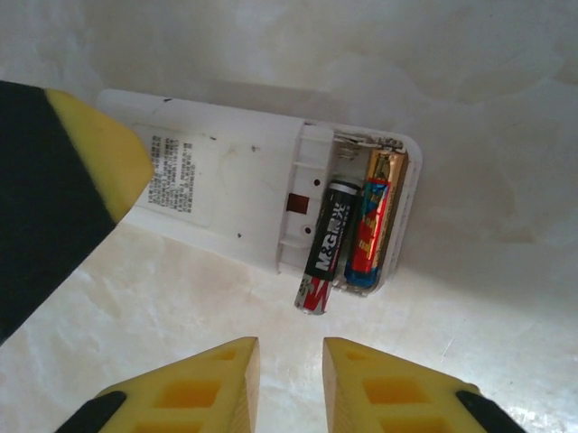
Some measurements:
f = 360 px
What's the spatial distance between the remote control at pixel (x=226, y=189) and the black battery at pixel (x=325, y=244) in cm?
3.9
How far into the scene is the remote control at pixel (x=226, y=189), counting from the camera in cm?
12.0
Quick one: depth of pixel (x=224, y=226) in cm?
12.3
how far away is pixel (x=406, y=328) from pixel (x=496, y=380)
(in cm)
3.0
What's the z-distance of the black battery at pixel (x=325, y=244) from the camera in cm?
10.8
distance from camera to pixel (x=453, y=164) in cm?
10.7
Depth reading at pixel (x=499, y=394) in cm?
11.1
